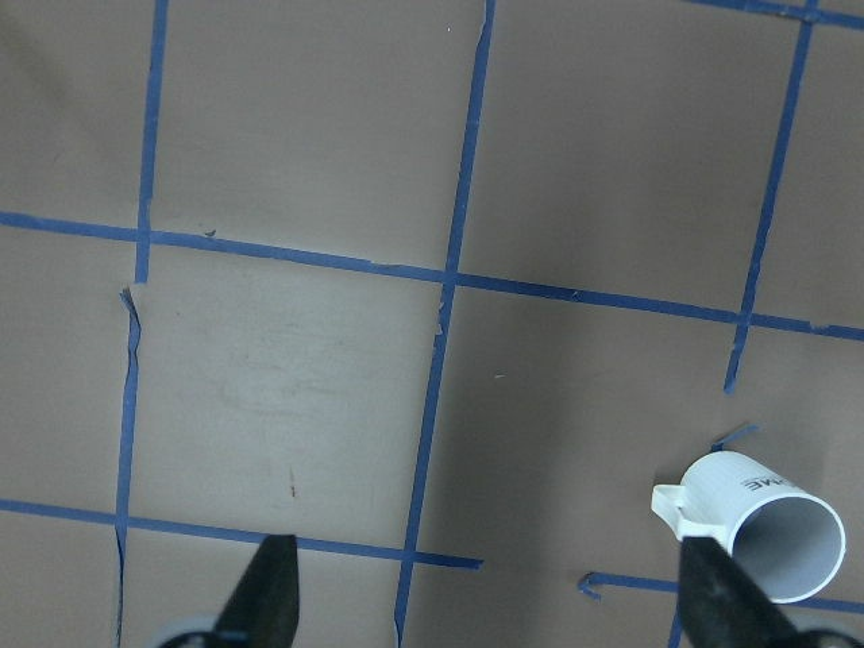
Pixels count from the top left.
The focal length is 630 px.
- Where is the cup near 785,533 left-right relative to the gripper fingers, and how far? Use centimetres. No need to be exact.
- Estimate: 25 cm to the right.
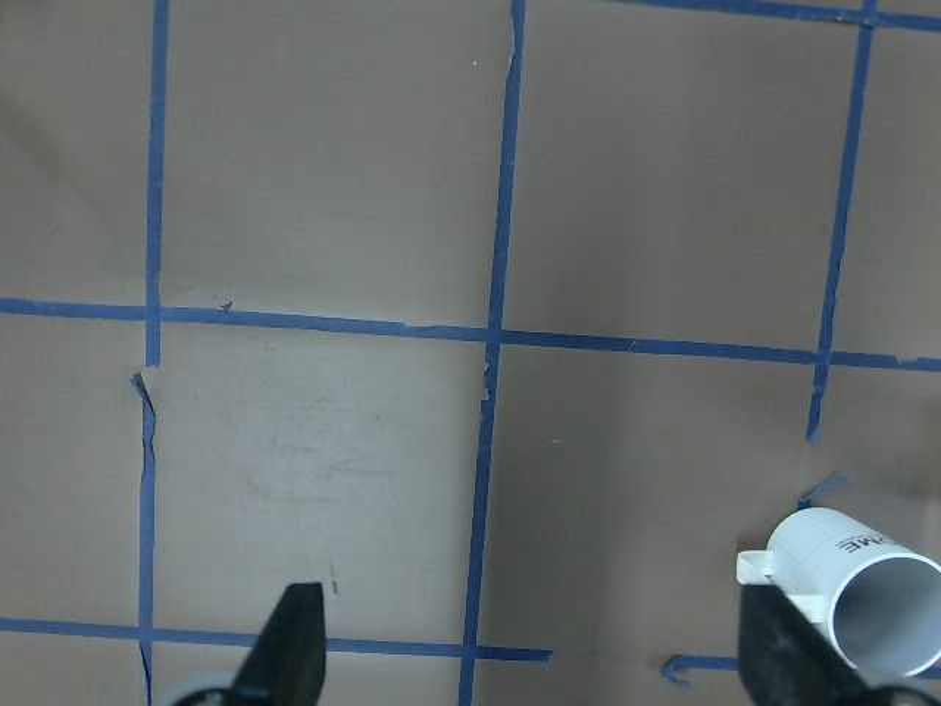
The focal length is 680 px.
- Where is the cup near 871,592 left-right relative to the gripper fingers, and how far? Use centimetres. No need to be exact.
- Estimate: 26 cm to the right.
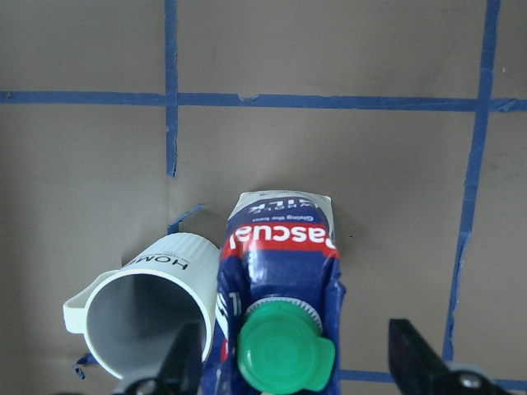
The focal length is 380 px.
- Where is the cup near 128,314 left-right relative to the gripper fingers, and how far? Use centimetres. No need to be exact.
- Estimate: 12 cm to the left.
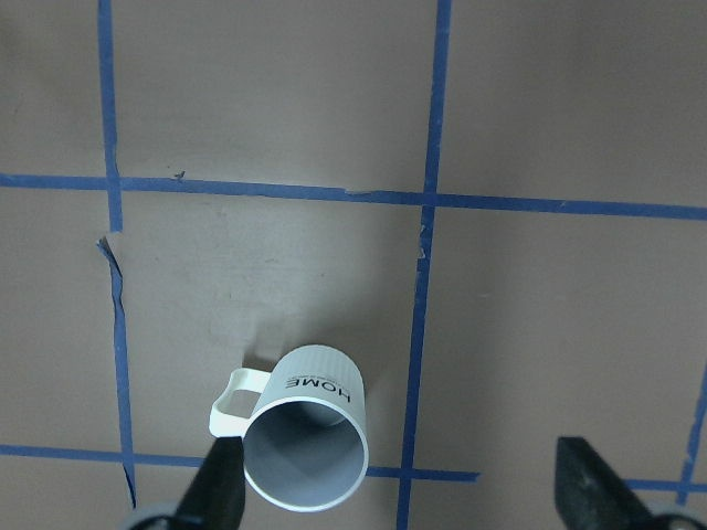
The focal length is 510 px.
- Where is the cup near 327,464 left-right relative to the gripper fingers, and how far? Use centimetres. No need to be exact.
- Estimate: 4 cm to the left.
